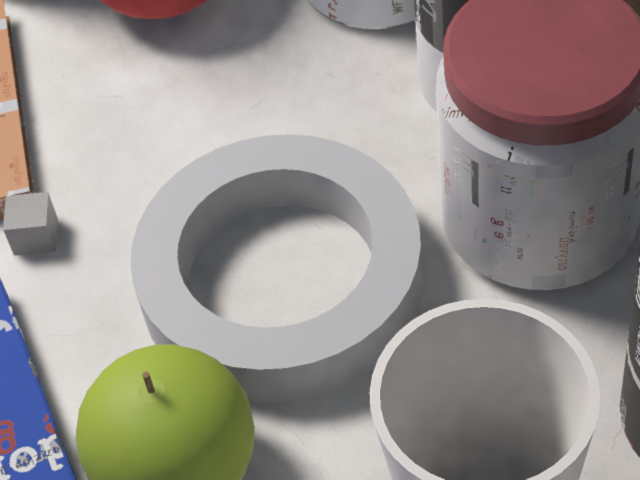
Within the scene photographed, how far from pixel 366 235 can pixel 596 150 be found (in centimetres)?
11.6

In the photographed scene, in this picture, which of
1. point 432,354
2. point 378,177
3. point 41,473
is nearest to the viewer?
point 432,354

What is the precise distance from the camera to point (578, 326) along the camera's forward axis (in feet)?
1.94

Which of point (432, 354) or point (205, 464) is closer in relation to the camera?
point (432, 354)

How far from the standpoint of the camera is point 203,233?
0.63m

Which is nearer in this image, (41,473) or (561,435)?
(561,435)

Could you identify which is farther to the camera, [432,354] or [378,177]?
[378,177]

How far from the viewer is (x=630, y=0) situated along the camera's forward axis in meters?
0.65

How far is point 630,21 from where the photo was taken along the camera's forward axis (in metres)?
0.55

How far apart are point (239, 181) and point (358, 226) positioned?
5.1 centimetres

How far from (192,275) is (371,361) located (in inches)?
3.41

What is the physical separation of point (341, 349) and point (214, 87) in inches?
6.60

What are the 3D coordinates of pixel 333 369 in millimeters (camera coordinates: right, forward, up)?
(5, 573, -48)

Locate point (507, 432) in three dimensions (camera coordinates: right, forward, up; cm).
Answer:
(6.3, 51.7, -6.4)

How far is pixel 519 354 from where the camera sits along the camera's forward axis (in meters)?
0.48

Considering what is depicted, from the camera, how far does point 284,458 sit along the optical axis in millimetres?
569

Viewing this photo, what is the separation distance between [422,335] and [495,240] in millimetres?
115

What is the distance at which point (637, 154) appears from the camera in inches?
21.90

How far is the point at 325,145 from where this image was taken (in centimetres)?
62.6

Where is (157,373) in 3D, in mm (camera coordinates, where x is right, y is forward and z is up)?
(-55, 528, -46)

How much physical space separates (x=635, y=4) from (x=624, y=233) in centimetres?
11.2

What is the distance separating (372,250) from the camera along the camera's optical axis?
1.942ft

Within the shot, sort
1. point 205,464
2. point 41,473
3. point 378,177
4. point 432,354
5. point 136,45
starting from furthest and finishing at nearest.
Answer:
point 136,45
point 378,177
point 41,473
point 205,464
point 432,354
